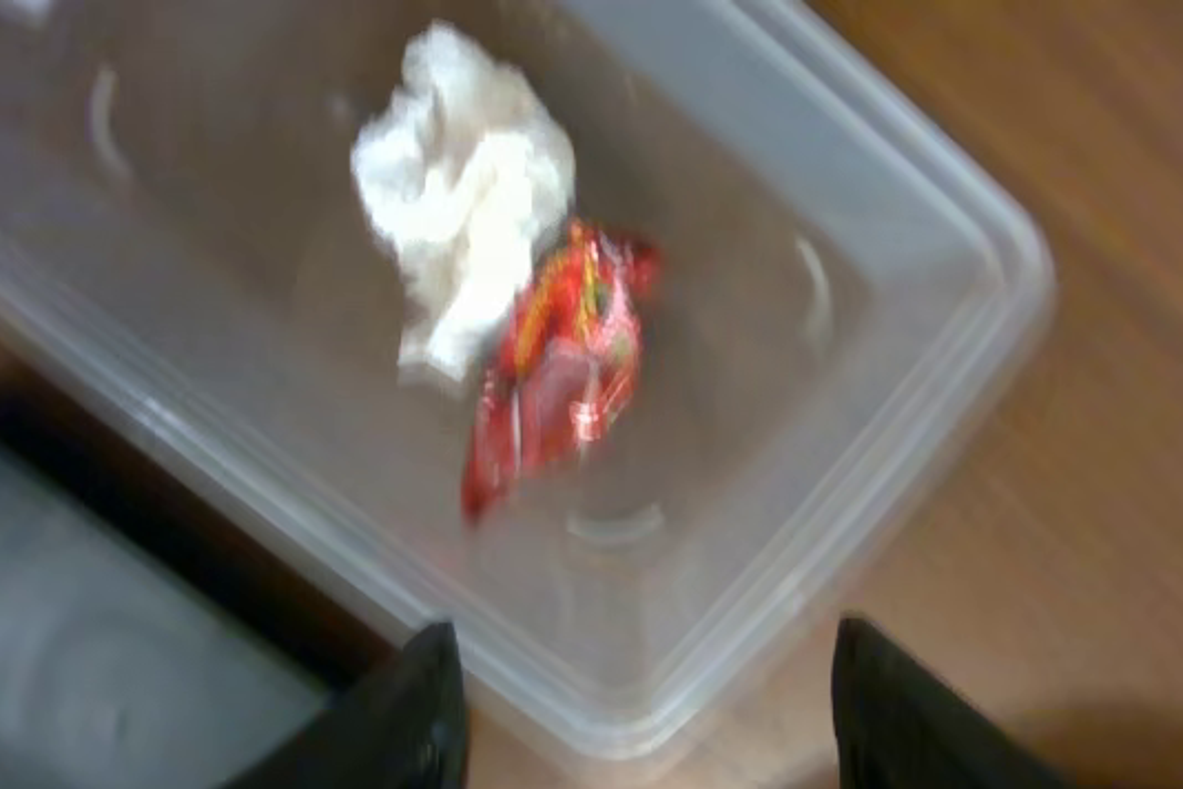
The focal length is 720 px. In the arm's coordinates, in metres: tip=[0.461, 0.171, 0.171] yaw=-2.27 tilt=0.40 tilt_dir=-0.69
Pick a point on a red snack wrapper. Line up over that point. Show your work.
Red snack wrapper: at (559, 377)
Going straight down, the gripper lands at: (653, 463)
Gap right in the picture ~ -0.031 m
Gap up in the picture ~ 0.033 m
Picture right, in the arm's axes = (cos(yaw), sin(yaw)) = (cos(-2.27), sin(-2.27)) = (-0.644, -0.765)
Picture up, in the arm's axes = (-sin(yaw), cos(yaw)) = (0.765, -0.644)
Move = gap right * picture right + gap up * picture up = -0.031 * (-0.644, -0.765) + 0.033 * (0.765, -0.644) = (0.045, 0.002) m
Goal = tip + move = (0.461, 0.171) + (0.045, 0.002) = (0.506, 0.173) m
Length of the move = sqrt(0.045**2 + 0.002**2) = 0.045 m
Already lined up (within 0.02 m)? 0.045 >= 0.02, so no
